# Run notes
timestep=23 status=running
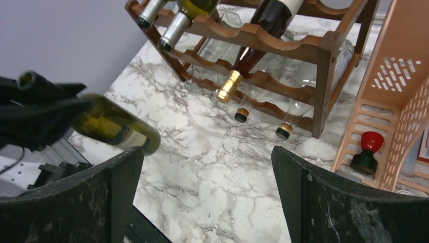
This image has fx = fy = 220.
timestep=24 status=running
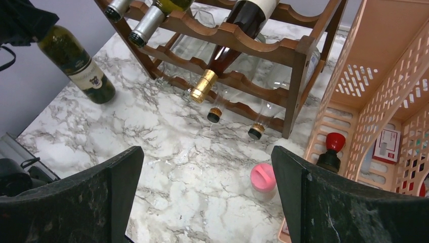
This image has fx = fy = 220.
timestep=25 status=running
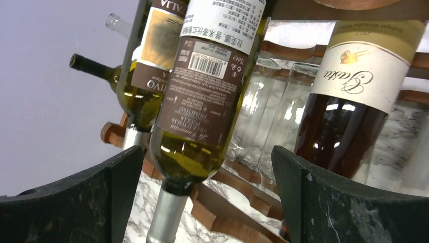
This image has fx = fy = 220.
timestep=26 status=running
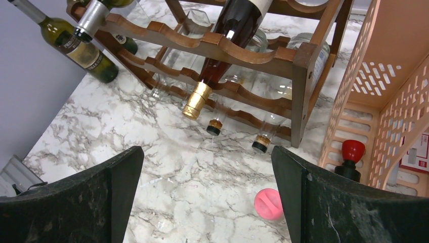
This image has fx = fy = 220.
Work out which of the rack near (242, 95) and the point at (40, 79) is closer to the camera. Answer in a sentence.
Between the point at (40, 79) and the rack near (242, 95), the nearer to the camera turns out to be the rack near (242, 95).
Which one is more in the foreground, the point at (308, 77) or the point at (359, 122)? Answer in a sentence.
Of the point at (308, 77) and the point at (359, 122), the camera is closer to the point at (308, 77).
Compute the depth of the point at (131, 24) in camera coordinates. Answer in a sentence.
The z-distance from the camera to the point at (131, 24) is 34.9cm.
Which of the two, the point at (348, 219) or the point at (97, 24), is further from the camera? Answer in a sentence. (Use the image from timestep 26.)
Comparing the point at (348, 219) with the point at (97, 24), the object at greater depth is the point at (97, 24).
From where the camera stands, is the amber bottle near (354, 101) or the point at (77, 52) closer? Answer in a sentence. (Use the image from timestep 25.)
For the amber bottle near (354, 101) versus the point at (77, 52), closer to the camera is the amber bottle near (354, 101).
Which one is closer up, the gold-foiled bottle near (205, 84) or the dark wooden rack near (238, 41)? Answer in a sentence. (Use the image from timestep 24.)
In the comparison between the gold-foiled bottle near (205, 84) and the dark wooden rack near (238, 41), the closer to the camera is the dark wooden rack.
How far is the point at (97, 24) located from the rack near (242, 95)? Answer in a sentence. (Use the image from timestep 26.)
The segment joining the point at (97, 24) and the rack near (242, 95) has a length of 26.9cm.
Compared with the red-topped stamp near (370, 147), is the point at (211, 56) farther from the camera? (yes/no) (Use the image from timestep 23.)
yes
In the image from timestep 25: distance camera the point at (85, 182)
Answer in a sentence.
The point at (85, 182) appears at a camera distance of 8.4cm.
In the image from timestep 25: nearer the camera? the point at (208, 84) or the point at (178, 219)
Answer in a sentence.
Of the point at (208, 84) and the point at (178, 219), the camera is closer to the point at (208, 84).
